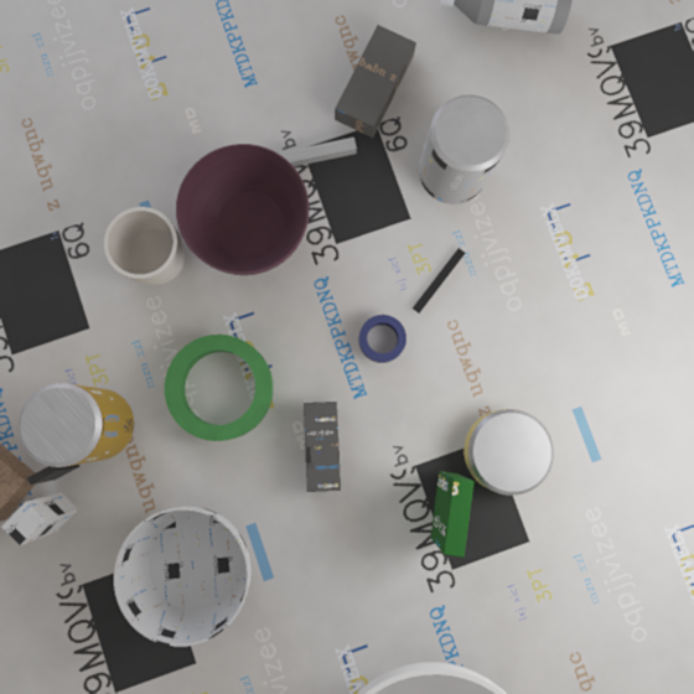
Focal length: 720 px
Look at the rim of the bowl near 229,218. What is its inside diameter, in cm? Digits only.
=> 12.7
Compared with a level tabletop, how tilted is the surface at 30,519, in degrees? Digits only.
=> 1
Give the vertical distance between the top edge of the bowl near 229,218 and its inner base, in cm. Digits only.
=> 6.2
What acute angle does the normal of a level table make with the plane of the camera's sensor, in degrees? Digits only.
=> 84
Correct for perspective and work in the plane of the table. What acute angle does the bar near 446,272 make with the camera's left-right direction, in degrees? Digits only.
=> 52
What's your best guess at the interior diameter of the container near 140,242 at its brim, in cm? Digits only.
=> 6.4
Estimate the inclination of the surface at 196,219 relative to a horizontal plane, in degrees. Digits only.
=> 61
